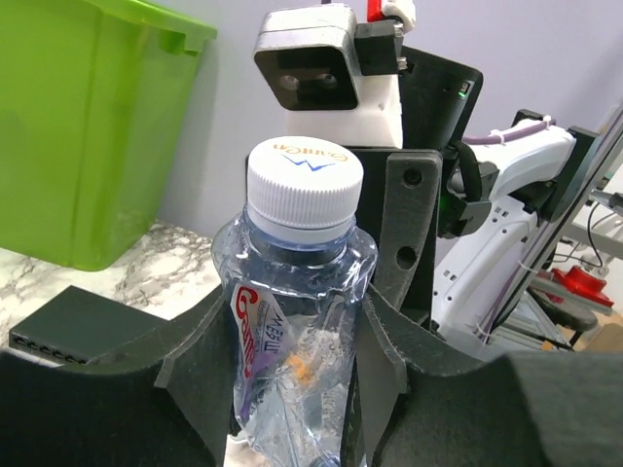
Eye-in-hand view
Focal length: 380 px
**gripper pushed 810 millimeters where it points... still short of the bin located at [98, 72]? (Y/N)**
N

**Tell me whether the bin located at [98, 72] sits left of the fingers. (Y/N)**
Y

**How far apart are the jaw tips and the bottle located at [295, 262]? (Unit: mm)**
39 millimeters

